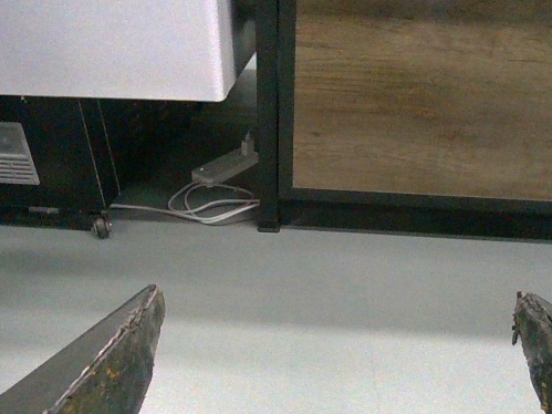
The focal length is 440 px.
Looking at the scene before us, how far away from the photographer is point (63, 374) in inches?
2.79

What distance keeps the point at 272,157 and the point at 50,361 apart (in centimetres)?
89.3

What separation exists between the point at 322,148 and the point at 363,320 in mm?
362

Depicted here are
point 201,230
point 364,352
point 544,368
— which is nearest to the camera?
point 544,368

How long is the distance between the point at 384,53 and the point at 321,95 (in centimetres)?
14.3

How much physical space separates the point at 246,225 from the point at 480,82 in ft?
1.936

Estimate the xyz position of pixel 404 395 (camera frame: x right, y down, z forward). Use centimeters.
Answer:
(20.3, 29.8, 68.2)

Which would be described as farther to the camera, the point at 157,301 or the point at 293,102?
the point at 293,102

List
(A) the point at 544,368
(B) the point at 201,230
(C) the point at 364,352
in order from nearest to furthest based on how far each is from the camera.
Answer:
(A) the point at 544,368
(C) the point at 364,352
(B) the point at 201,230

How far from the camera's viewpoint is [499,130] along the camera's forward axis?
34.13 inches

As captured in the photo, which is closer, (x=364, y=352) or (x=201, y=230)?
(x=364, y=352)

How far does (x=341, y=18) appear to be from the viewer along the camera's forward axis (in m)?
0.795

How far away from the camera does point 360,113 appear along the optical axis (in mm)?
884

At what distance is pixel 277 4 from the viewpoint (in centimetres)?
79.5

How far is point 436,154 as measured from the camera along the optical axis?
0.910m

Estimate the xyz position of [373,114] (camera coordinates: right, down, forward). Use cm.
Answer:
(19.7, -18.6, 88.2)

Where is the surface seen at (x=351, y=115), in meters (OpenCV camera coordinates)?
(0.153, -0.185, 0.889)

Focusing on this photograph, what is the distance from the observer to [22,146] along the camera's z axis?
3.216 ft

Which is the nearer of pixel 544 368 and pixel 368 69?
pixel 544 368

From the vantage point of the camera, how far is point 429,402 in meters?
0.670

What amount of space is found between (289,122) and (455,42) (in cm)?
34.7

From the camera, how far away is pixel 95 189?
3.347ft

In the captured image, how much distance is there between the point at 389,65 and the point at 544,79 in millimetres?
294
